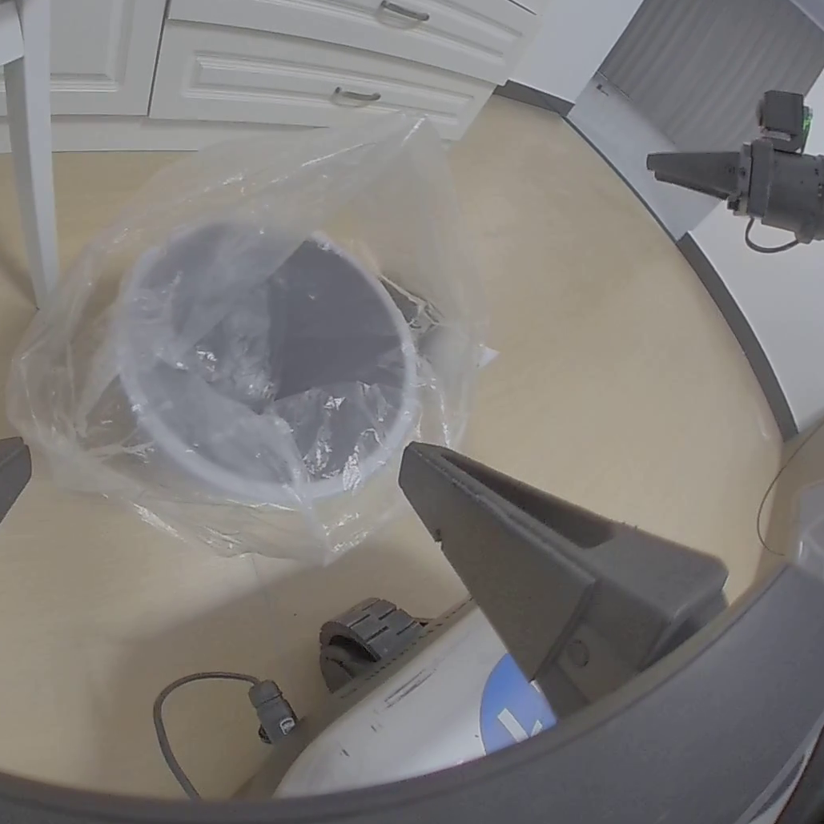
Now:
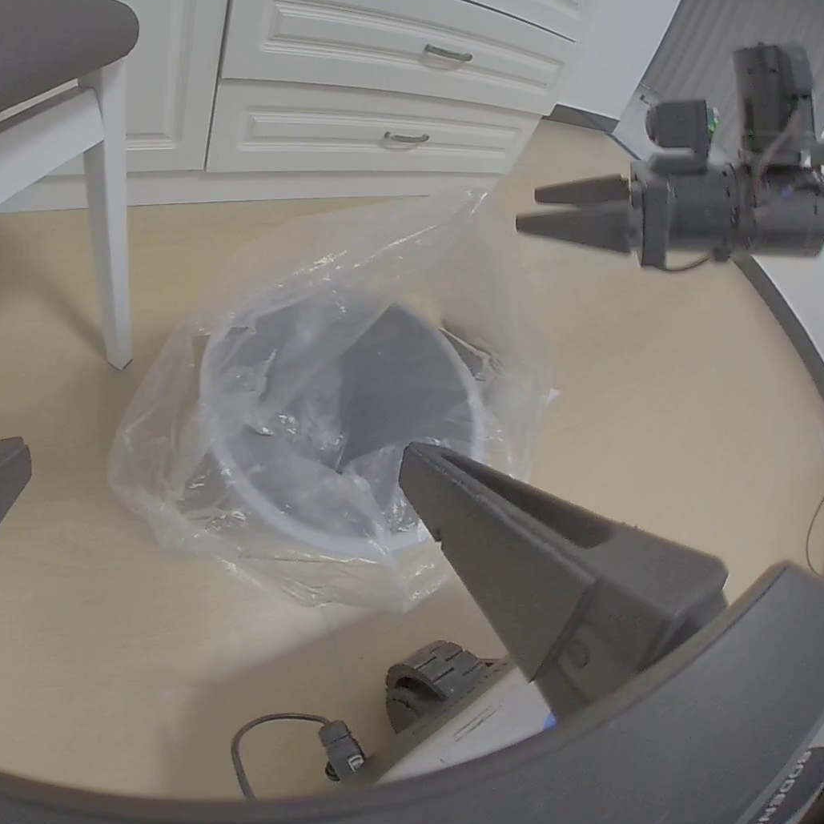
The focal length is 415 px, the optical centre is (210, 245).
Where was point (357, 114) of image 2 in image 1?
[308, 67]
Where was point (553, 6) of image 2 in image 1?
out of view
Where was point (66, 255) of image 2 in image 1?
[1, 198]
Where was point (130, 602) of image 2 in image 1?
[57, 554]
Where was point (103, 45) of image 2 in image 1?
out of view
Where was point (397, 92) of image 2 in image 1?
[350, 47]
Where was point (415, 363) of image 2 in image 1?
[348, 308]
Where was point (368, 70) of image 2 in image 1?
[321, 22]
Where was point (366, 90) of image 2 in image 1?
[318, 42]
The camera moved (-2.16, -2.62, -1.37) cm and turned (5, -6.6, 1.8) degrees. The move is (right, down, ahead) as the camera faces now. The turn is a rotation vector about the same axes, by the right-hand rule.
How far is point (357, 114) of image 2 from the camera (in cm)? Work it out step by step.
In image 1: (308, 67)
Lens distortion: too large to triangulate
Estimated depth: about 70.2 cm
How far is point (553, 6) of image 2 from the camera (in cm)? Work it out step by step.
In image 1: out of view, so can't triangulate
Estimated depth: about 58.8 cm
